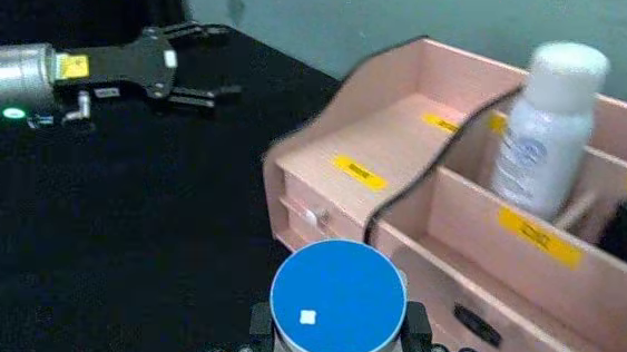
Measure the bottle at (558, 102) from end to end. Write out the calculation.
Physical span ≈ 9.5 cm
Edge pixels: (520, 207), (580, 43)
Span in pixels = √((580 − 520)² + (207 − 43)²) = 175 px
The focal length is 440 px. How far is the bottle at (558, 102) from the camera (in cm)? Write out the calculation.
Distance = focal length × physical span ÷ span in pixels = 440 × 9.5 ÷ 175 = 23.9 cm
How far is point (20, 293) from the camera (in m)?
0.354
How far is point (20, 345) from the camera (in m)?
0.316
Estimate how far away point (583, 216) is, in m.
0.271
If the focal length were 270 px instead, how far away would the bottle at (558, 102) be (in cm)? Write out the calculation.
Distance = focal length × physical span ÷ span in pixels = 270 × 9.5 ÷ 175 = 14.7 cm
